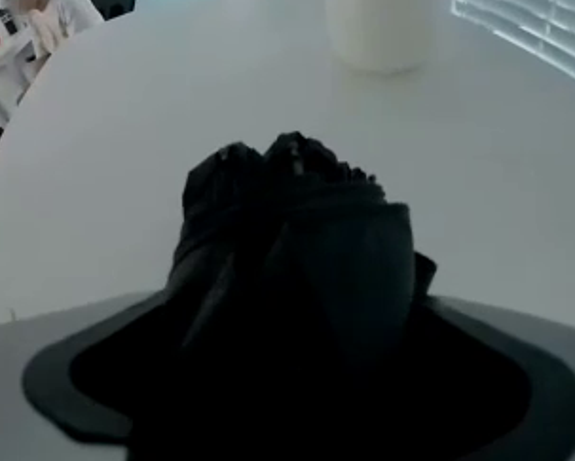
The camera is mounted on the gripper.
- From the camera, how far is point (399,90)?
A: 14.3 inches
B: 8.6 inches
C: 23.6 inches
D: 5.2 inches
- B
- Estimate how far from the lens point (490,103) is.
A: 3.8 inches
B: 7.8 inches
- B
- Does point (88,257) lie beyond 9 inches of the camera?
A: Yes
B: No
- B
- depth of point (160,266)
A: 6.4 inches
B: 10.5 inches
C: 3.9 inches
- A
- Please report the distance between the lens and point (276,57).
A: 7.2 inches
B: 15.2 inches
C: 10.5 inches
- C
- How far from point (88,257) is point (160,266)?
A: 1.3 inches
B: 2.2 inches
C: 0.8 inches
- B
- point (568,188) further than 3 inches from cam
A: Yes
B: No
- A
